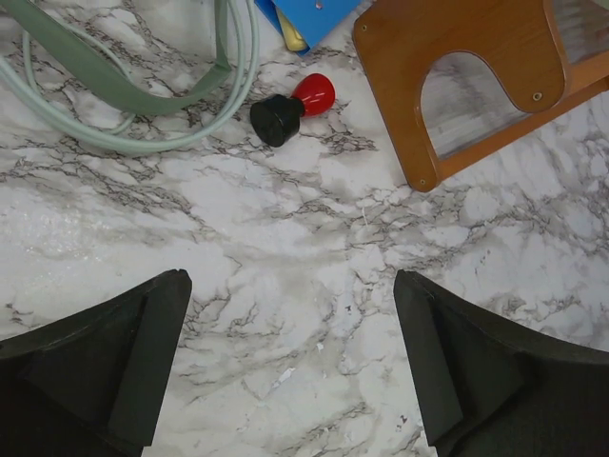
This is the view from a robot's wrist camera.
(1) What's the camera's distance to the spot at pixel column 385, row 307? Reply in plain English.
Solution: The distance between the camera and the spot at pixel column 385, row 307 comes out to 15.3 in.
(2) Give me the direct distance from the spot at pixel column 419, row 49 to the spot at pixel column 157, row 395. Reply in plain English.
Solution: From the spot at pixel column 419, row 49 to the spot at pixel column 157, row 395 it is 13.5 in.
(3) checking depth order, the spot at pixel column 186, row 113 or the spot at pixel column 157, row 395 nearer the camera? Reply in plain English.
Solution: Of the spot at pixel column 186, row 113 and the spot at pixel column 157, row 395, nearest the camera position is the spot at pixel column 157, row 395.
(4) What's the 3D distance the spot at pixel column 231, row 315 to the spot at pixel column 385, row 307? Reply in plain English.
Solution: Measured point to point, the spot at pixel column 231, row 315 and the spot at pixel column 385, row 307 are 6.5 in apart.
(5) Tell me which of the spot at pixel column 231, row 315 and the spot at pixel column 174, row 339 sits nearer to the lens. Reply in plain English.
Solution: Between the spot at pixel column 174, row 339 and the spot at pixel column 231, row 315, the nearer to the camera turns out to be the spot at pixel column 174, row 339.
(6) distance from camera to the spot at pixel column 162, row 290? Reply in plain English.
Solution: The distance between the camera and the spot at pixel column 162, row 290 comes out to 4.8 in.
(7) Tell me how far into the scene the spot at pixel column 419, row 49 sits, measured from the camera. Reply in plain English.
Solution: The camera sees the spot at pixel column 419, row 49 at a depth of 13.2 in.
